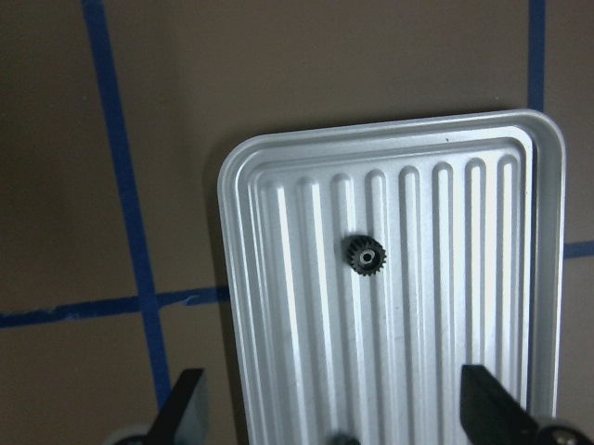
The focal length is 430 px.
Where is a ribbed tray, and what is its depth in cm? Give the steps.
Position in the image: (237, 185)
Edge pixels: (231, 308), (562, 276)
Size in the image = √((562 − 231)² + (308 − 276)²) = 333 px
Real size ≈ 20.3 cm
Depth = focal length × real size ÷ size in the image = 430 × 20.3 ÷ 333 = 26.2 cm
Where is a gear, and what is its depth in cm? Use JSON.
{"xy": [364, 256], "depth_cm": 25.1}
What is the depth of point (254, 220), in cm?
24.6
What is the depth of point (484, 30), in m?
0.239
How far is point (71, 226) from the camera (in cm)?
23.8
